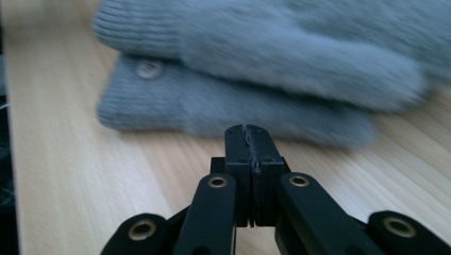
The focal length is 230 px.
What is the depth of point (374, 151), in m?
0.138
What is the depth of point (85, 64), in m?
0.211
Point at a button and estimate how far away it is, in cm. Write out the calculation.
Pixel: (149, 67)
Edge pixels: (136, 68), (164, 71)
Size in pixels = √((164 − 136)² + (71 − 68)²) = 28 px
Real size ≈ 2.0 cm
Depth = focal length × real size ÷ size in pixels = 230 × 2.0 ÷ 28 = 16.4 cm
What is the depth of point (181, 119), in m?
0.146
